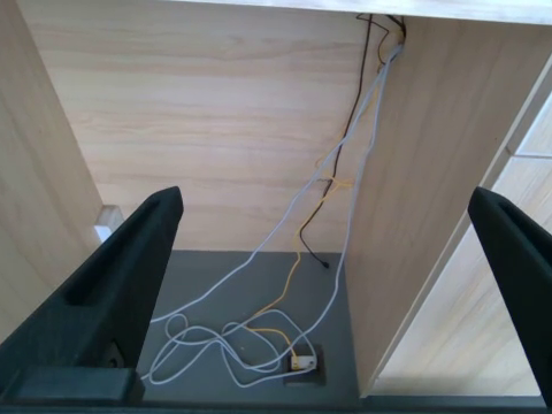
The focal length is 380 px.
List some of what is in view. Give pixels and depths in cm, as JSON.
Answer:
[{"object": "wood back panel", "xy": [209, 116], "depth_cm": 91.0}, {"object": "dark floor", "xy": [267, 288], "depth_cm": 115.4}]

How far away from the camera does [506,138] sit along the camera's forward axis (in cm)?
39.8

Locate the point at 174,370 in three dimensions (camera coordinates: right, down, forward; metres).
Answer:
(-0.259, 0.423, 1.014)

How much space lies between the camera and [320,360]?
1023 millimetres

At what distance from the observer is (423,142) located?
0.62 metres

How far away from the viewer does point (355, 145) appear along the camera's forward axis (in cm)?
94.0

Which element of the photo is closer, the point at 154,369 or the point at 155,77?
the point at 155,77

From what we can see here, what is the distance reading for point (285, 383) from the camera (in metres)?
0.99

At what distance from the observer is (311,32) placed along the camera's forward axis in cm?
76.9

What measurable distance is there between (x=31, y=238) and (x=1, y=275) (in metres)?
0.10

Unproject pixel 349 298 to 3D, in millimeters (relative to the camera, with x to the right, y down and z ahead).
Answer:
(213, 268, 1116)

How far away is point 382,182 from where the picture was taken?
2.725 ft

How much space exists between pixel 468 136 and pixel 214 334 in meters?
0.84

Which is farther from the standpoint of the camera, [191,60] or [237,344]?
[237,344]

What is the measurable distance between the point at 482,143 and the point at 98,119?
2.687 ft

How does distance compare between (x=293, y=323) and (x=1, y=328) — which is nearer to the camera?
(x=1, y=328)

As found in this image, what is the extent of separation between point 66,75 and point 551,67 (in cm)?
87.4

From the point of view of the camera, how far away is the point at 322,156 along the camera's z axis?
0.97 metres
